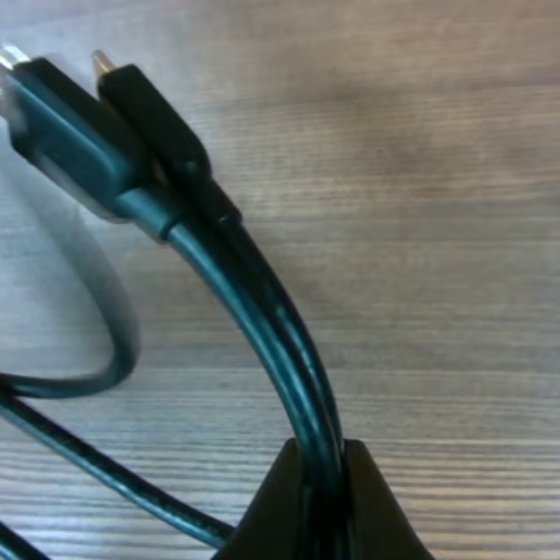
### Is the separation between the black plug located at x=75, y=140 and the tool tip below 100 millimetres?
yes

